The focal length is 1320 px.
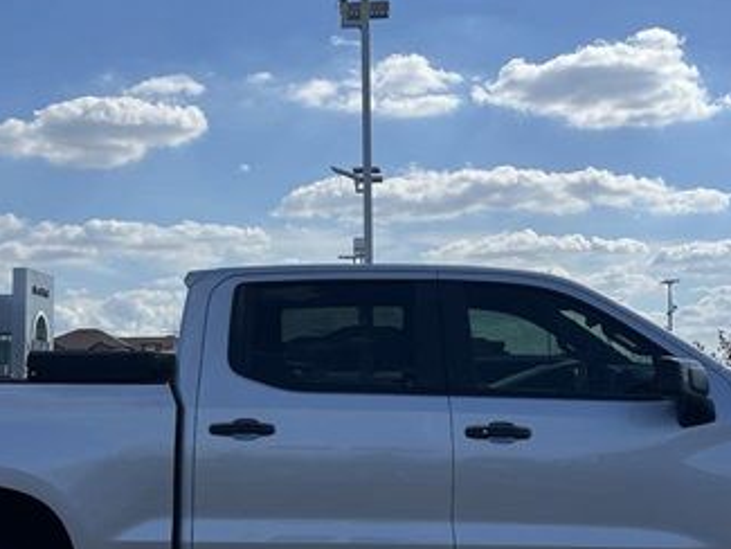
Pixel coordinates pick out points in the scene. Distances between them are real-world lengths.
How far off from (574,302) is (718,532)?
3.79ft

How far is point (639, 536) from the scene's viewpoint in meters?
5.55

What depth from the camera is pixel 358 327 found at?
5.90 m

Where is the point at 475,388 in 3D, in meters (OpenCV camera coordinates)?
(0.48, 0.49, 5.71)

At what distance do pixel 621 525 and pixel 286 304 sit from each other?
5.72 feet

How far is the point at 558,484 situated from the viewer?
18.2 ft

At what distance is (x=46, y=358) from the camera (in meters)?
6.02

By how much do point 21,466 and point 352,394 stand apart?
1428 millimetres

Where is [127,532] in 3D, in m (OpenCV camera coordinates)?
(-1.00, 1.08, 5.58)

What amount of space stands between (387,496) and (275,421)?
1.86ft

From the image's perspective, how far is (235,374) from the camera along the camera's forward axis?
5751mm

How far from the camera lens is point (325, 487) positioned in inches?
218

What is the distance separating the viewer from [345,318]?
5.92 m

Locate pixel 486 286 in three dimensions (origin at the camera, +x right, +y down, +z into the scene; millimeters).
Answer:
(549, 57, 5974)

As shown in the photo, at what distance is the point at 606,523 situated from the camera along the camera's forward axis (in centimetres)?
555

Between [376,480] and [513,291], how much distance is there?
108cm

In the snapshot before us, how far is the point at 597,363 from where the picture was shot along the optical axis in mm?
5788

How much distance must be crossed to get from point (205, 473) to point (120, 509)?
0.40 meters
